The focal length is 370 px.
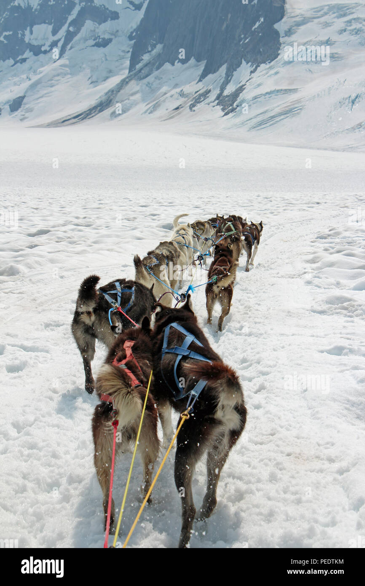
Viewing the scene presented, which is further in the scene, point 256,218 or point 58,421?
point 256,218

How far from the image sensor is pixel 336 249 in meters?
7.21

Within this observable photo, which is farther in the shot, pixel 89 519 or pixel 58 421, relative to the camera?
pixel 58 421

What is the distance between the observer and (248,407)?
3117mm

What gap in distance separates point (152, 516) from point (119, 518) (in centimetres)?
47

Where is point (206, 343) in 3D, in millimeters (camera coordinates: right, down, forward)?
(181, 379, 2730)

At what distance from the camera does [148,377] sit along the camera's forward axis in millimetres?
2422

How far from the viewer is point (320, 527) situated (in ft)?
6.71

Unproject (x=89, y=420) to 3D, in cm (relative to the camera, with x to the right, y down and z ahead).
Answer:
(-76, 105, 302)

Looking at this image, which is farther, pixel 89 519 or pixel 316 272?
pixel 316 272

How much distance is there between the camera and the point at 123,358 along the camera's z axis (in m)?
2.40

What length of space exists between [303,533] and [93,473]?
1.35 metres

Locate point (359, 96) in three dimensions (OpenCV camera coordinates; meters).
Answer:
(18.11, -20.09, 37.41)

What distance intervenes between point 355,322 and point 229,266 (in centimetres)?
170

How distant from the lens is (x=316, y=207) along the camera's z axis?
1230 cm

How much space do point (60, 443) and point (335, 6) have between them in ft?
241

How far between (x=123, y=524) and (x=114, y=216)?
977 centimetres

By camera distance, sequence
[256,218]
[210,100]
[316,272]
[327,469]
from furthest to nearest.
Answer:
[210,100]
[256,218]
[316,272]
[327,469]

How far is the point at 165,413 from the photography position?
2.68 m

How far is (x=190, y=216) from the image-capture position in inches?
446

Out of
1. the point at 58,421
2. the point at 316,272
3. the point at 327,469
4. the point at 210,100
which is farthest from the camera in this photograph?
the point at 210,100

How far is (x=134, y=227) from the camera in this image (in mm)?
9648

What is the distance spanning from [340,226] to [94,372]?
7.60 meters
